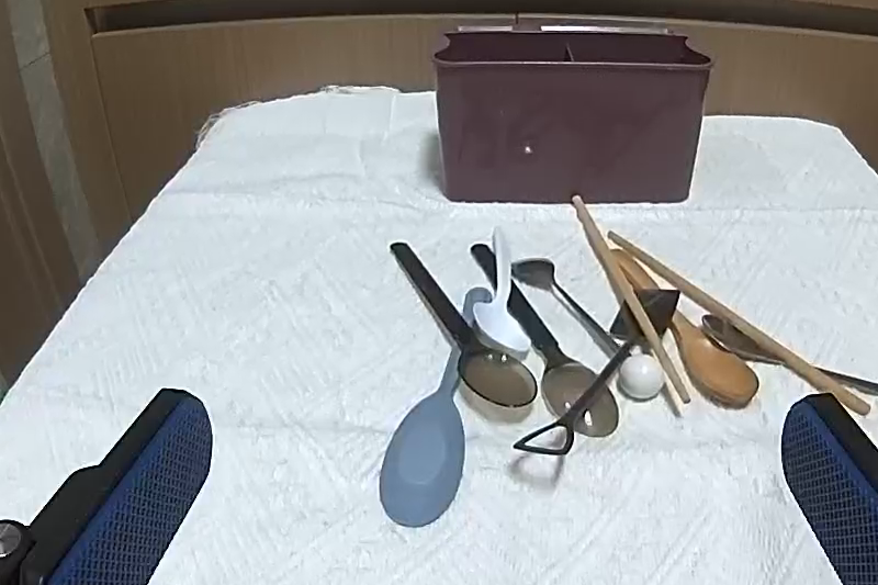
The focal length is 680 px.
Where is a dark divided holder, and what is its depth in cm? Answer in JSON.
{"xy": [565, 133], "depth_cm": 45.1}
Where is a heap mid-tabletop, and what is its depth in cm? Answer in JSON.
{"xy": [499, 381], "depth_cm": 31.3}
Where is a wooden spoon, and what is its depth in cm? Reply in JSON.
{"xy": [711, 368], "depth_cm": 32.0}
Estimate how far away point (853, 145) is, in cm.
61.9
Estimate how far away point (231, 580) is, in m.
0.219
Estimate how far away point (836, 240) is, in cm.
42.8
